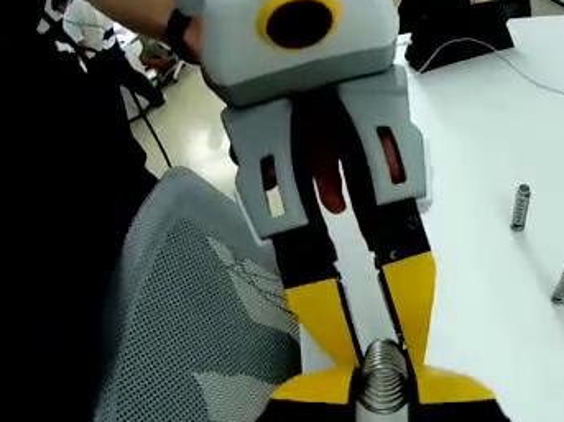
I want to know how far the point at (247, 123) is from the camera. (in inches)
about 5.8 in

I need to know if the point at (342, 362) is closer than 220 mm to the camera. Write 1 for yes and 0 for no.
1

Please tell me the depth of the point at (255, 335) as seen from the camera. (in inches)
about 13.3 in

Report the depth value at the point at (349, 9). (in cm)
about 9.7 cm

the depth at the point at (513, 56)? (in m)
about 0.493 m

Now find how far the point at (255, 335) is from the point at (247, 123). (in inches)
about 9.8 in

